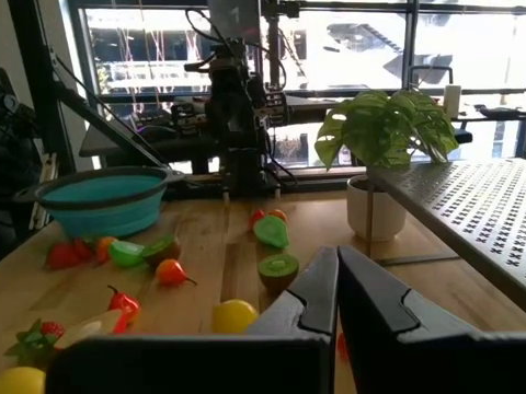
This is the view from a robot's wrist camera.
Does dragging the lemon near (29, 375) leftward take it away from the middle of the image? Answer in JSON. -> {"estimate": "yes"}
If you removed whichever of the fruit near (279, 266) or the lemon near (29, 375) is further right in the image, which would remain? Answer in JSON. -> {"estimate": "the lemon"}
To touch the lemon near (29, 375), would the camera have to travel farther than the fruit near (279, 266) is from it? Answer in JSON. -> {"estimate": "no"}
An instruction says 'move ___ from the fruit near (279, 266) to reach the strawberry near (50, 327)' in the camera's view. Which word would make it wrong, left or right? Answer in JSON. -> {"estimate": "right"}
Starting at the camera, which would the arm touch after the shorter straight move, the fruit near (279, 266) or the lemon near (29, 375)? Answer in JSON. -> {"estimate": "the lemon"}
